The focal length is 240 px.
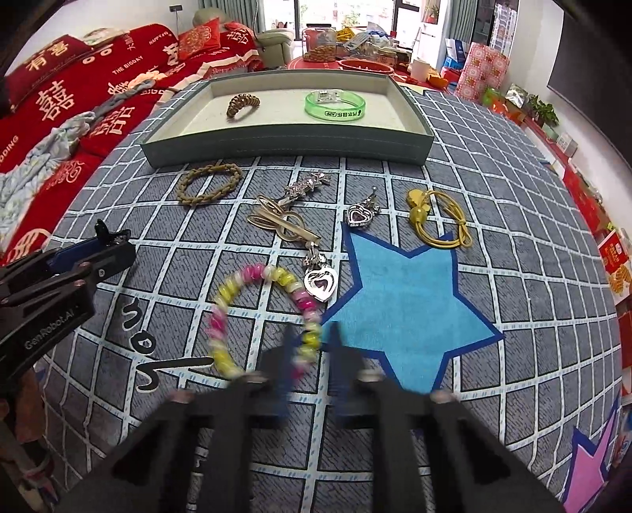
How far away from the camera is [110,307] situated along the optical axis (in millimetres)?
135

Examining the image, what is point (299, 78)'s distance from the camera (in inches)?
11.34

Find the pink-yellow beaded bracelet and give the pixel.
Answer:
[241,284]

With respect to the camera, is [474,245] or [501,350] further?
[474,245]

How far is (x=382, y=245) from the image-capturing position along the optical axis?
0.513ft

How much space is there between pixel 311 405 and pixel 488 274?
0.151 m

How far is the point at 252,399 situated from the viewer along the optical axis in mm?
70

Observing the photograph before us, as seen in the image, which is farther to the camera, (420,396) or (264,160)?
(264,160)

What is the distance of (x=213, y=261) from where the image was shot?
0.152m

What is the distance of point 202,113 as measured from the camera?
0.273 m

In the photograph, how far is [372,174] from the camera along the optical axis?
19.2 centimetres

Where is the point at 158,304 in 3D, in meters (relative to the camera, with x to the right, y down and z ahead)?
(-0.100, 0.023, 0.137)

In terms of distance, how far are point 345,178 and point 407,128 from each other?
12.9cm

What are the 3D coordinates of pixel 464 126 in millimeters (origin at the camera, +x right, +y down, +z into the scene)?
(236, -219, 266)

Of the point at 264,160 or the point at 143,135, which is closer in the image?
the point at 264,160

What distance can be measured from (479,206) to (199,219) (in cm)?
24.1

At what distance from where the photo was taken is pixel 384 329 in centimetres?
12.9

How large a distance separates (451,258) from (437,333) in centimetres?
5.7
